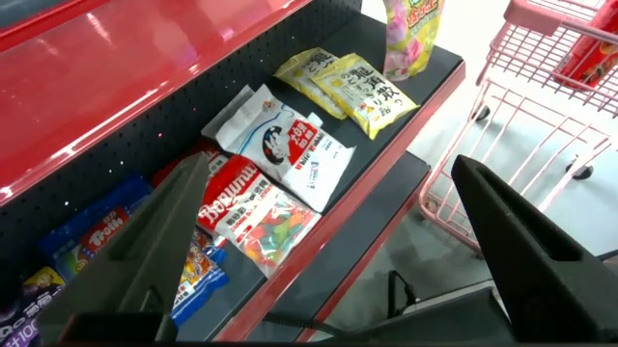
dist the spot at x=406, y=162 to the spot at x=274, y=223 (centimetres)? Round it.
approximately 66 centimetres

dist the spot at x=279, y=319 to the spot at x=132, y=191 (centimetres)? Round it.
approximately 49 centimetres

dist the spot at x=378, y=45 to the spot at x=45, y=50 (centimetres)? Round it.
approximately 71 centimetres

What's the camera depth reading for the spot at x=132, y=191 (centimetres)? Round it.
approximately 49 centimetres

Is the spot at x=45, y=50 at a shallower depth than the spot at x=378, y=45?
yes

Camera distance of the spot at x=557, y=23 (centimetres)? Round it.
approximately 44 centimetres

What's the difference between how far the spot at x=279, y=319 is and how far the spot at x=274, y=223 is from the camera (centimetres)? Round it.
approximately 30 centimetres

56 centimetres — is the spot at x=406, y=162 closer than that to the camera?
no

